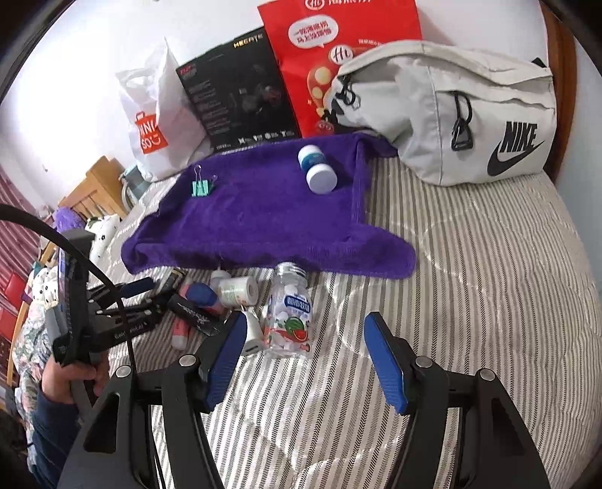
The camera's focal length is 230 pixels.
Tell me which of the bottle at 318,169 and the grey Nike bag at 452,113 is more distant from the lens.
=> That's the bottle.
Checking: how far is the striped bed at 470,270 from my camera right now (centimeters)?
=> 18.0 cm from the camera.
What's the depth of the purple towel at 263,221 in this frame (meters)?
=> I'd say 0.281 m.
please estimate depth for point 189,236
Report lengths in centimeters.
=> About 30.8 cm.
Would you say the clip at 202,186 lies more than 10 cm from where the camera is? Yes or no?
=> Yes
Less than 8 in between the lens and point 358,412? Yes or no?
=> Yes
